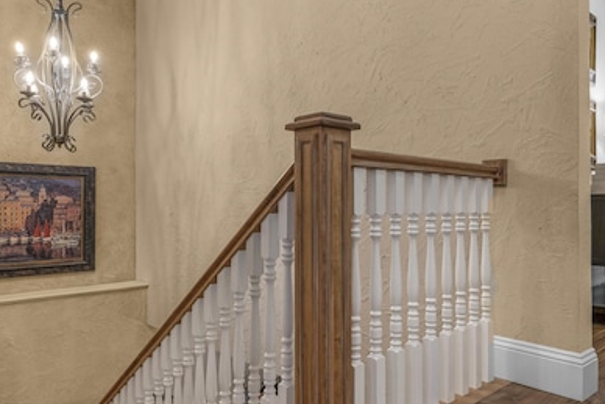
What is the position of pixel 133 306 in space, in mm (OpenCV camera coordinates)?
(-1598, 991, 4790)

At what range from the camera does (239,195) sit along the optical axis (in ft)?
11.9

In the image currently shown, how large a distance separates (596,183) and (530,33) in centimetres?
139

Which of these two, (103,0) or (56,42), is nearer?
(56,42)

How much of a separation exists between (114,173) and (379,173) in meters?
3.85

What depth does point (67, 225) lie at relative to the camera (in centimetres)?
456

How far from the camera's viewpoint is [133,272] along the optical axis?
16.4ft

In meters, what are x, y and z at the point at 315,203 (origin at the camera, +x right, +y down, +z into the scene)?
(0.04, 0.00, 1.47)

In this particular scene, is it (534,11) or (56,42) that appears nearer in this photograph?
(534,11)

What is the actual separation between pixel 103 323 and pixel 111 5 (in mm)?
3020

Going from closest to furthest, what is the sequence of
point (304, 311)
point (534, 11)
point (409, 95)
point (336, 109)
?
point (304, 311) → point (534, 11) → point (409, 95) → point (336, 109)

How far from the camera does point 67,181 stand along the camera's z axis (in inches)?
179

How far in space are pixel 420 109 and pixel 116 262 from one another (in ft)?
11.8

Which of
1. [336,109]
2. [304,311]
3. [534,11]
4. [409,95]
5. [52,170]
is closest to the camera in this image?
[304,311]

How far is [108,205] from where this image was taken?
4.83 m

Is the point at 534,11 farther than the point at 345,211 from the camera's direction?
Yes

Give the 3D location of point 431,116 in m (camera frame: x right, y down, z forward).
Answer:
(0.63, -0.42, 2.32)

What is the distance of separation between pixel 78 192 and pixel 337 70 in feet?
9.72

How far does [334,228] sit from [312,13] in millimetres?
1949

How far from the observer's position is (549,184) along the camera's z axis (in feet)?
6.24

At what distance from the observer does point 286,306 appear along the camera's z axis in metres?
1.61

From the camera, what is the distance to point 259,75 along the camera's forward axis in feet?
11.2

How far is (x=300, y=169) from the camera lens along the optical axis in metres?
1.51
